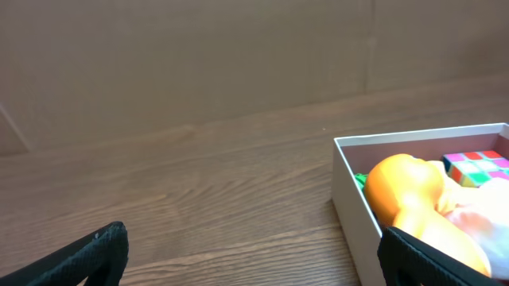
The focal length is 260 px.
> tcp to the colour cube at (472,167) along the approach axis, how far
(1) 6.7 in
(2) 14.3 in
1
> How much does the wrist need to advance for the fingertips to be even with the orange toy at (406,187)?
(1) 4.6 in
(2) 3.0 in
1
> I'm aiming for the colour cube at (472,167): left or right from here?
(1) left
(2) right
2
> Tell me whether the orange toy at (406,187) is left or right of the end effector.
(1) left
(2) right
2
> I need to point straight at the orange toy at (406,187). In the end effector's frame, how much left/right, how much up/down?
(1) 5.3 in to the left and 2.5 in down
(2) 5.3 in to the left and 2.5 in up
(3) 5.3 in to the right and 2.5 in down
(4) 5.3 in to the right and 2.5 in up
3
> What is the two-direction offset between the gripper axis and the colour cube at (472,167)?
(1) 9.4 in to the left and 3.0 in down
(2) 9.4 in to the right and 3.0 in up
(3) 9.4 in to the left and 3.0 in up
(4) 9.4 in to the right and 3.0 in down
4
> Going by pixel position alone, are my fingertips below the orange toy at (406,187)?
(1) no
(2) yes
2
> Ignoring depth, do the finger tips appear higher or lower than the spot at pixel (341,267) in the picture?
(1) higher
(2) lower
1
